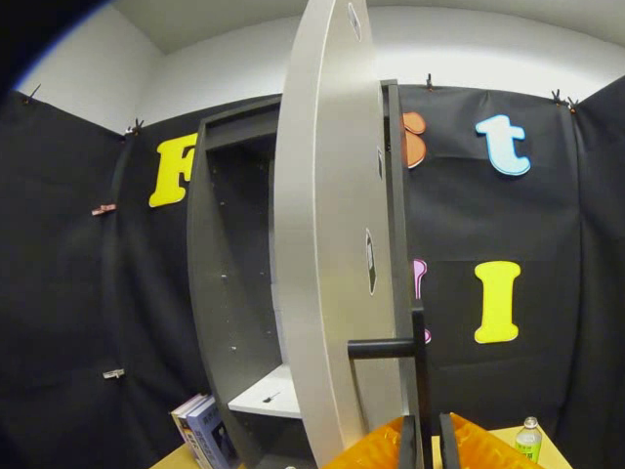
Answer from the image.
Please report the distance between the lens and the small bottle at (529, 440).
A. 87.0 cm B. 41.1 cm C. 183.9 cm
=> B
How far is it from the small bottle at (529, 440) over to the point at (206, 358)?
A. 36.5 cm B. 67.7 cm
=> B
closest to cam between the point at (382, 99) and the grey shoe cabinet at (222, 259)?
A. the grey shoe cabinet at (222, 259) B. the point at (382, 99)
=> B
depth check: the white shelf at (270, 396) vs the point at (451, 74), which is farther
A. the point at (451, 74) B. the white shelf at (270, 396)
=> A
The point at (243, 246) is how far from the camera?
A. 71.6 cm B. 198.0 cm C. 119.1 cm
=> A
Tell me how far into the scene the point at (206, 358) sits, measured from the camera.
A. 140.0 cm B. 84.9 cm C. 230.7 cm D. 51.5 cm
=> D
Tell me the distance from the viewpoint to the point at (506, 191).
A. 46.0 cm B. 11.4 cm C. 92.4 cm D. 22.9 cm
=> C
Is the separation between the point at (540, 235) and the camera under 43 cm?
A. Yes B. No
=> B
